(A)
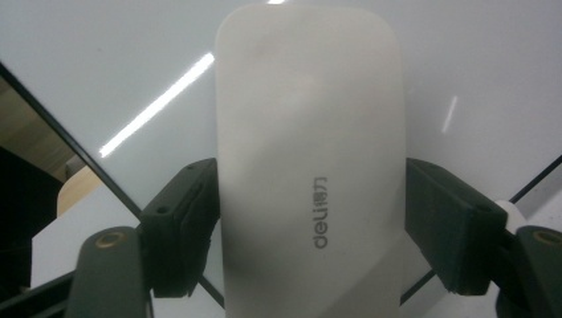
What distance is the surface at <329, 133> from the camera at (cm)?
8.4 centimeters
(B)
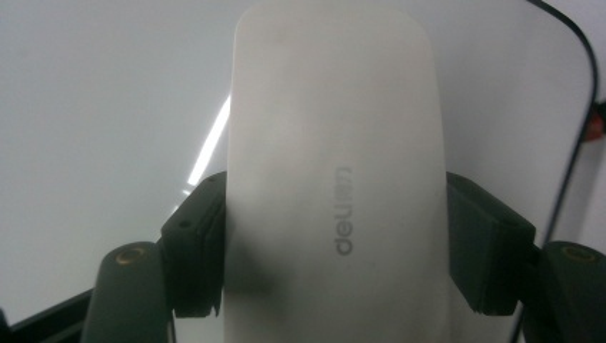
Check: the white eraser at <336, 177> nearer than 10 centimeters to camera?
yes
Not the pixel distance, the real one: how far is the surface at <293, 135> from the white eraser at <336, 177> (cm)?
1.7 centimeters
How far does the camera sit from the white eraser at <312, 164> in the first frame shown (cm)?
8.4 centimeters
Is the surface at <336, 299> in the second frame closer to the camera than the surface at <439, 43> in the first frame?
yes
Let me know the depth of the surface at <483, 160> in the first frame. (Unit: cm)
12.9 centimeters
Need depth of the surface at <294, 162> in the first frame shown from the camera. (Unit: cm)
8.4 centimeters
